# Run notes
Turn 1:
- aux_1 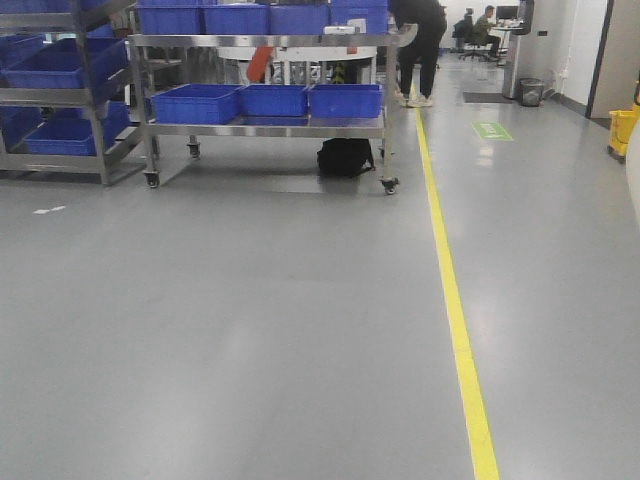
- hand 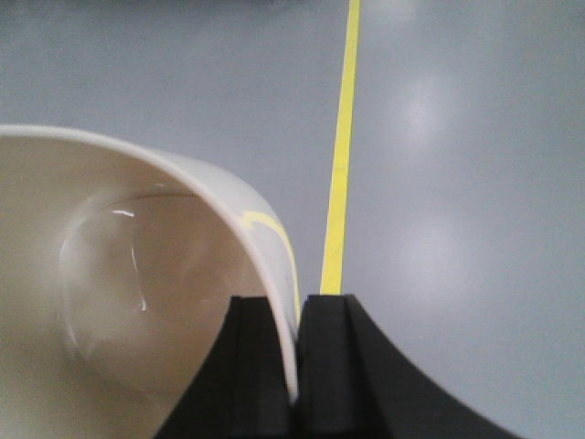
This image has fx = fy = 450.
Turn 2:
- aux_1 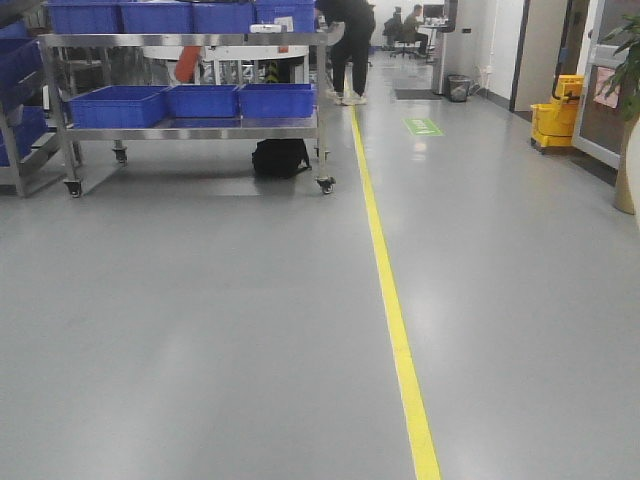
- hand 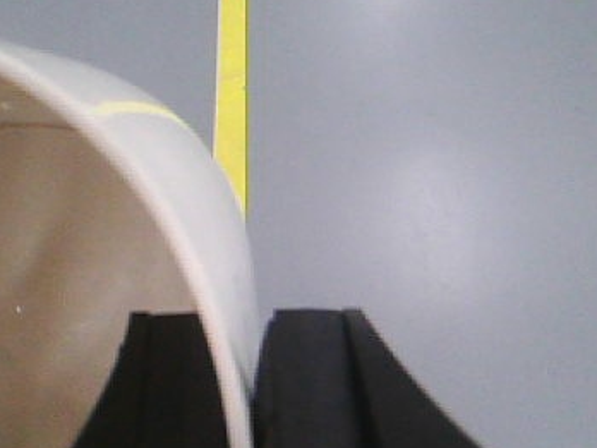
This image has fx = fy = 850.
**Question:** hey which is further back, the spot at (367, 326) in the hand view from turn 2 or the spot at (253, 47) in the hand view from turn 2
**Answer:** spot at (253, 47) in the hand view from turn 2

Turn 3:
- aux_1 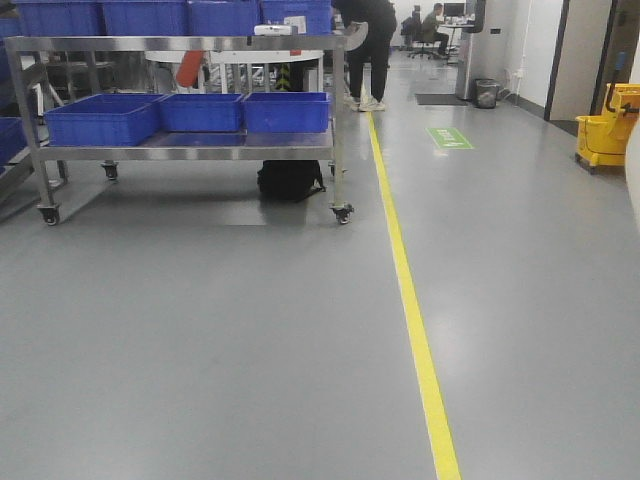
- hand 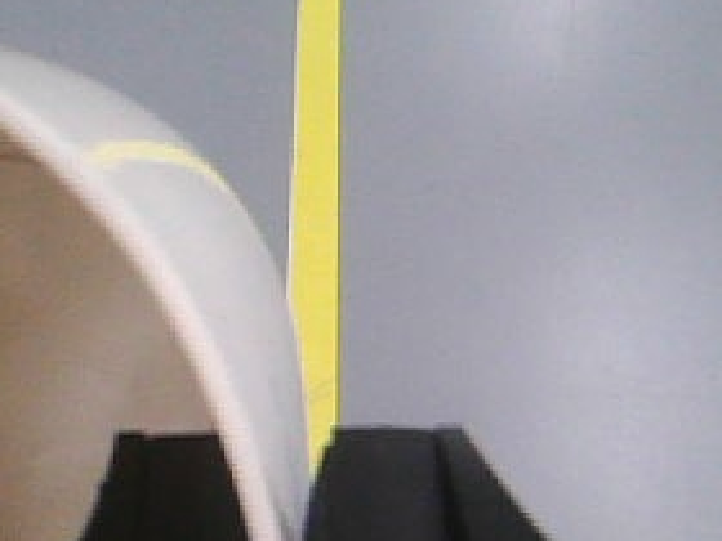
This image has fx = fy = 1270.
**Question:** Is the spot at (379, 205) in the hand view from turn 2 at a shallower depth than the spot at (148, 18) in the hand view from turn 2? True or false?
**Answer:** True

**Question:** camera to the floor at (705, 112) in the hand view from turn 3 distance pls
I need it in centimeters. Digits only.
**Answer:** 151

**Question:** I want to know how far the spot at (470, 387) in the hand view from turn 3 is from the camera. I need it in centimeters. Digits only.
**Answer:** 127

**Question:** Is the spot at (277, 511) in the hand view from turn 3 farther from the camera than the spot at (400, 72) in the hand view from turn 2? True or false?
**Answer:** False

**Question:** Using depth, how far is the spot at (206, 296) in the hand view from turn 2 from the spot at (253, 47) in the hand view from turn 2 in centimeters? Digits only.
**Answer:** 150

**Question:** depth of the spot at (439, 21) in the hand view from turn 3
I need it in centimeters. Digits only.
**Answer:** 160

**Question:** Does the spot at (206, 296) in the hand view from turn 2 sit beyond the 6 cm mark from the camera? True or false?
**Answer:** True

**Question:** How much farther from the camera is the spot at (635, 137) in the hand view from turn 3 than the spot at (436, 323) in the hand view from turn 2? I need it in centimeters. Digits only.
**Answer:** 24

